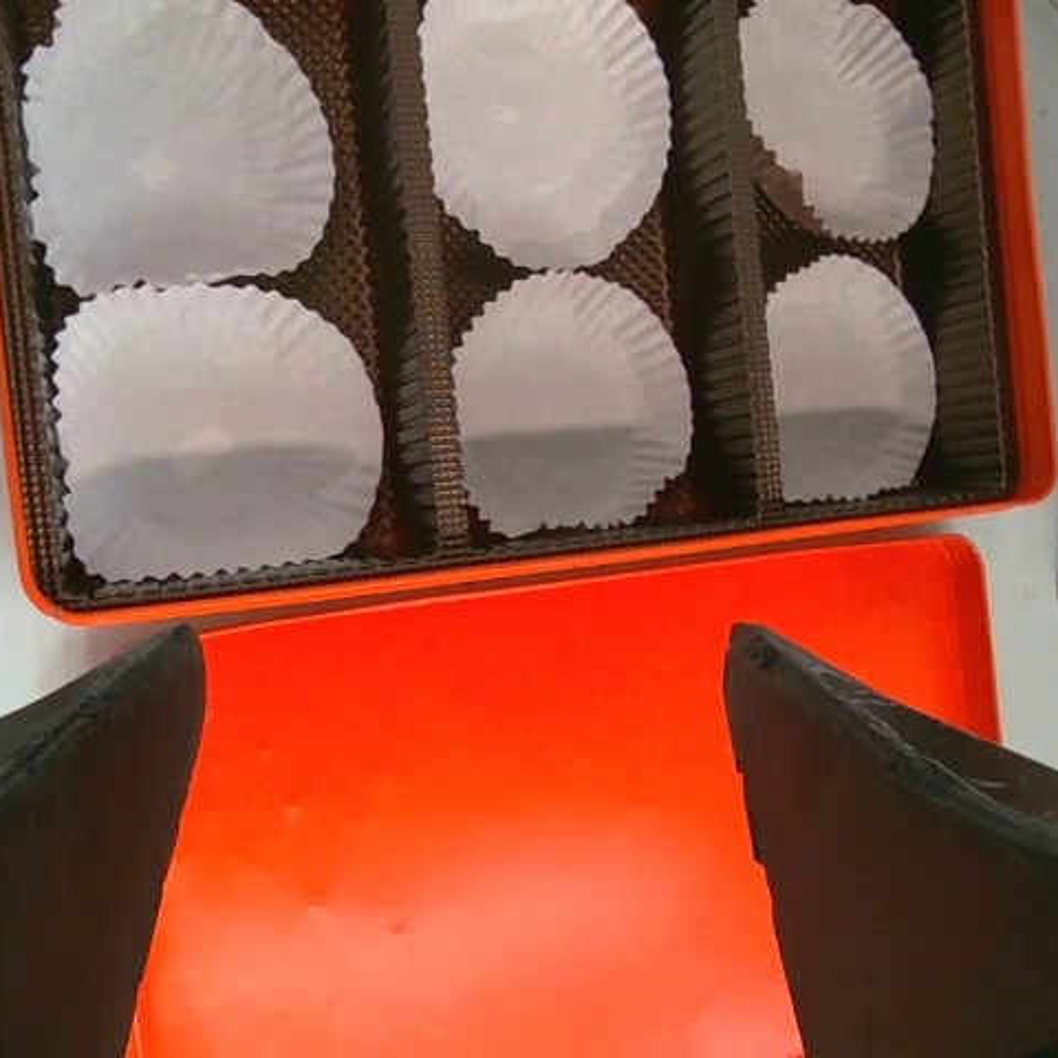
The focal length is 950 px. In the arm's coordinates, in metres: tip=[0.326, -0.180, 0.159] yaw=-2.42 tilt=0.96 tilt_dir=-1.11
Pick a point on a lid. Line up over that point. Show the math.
Lid: pixel (470, 882)
Where the gripper would land: (300, 609)
Error right in the image ≈ 0.055 m
Error up in the image ≈ -0.089 m
Image right, in the arm's axes = (cos(yaw), sin(yaw)) = (cos(-2.42), sin(-2.42)) = (-0.751, -0.661)
Image up, in the arm's axes = (-sin(yaw), cos(yaw)) = (0.661, -0.751)
Move = error right × image right + error up × image up = 0.055 × (-0.751, -0.661) + (-0.089) × (0.661, -0.751) = (-0.100, 0.030) m
New position = tip + move = (0.326, -0.180) + (-0.100, 0.030) = (0.226, -0.150) m
Length of the move = √((-0.100)² + 0.030²) = 0.104 m
Lined up before moving (within 0.02 m)? 0.104 ≥ 0.02, so no
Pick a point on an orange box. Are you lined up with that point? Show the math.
Orange box: pixel (613, 552)
Where the gripper would land: (300, 609)
Error right in the image ≈ 0.079 m
Error up in the image ≈ 0.017 m
Image right, in the arm's axes = (cos(yaw), sin(yaw)) = (cos(-2.42), sin(-2.42)) = (-0.751, -0.661)
Image up, in the arm's axes = (-sin(yaw), cos(yaw)) = (0.661, -0.751)
Move = error right × image right + error up × image up = 0.079 × (-0.751, -0.661) + 0.017 × (0.661, -0.751) = (-0.048, -0.065) m
New position = tip + move = (0.326, -0.180) + (-0.048, -0.065) = (0.278, -0.245) m
Length of the move = √((-0.048)² + (-0.065)²) = 0.081 m
Lined up (within 0.02 m)? 0.081 ≥ 0.02, so no
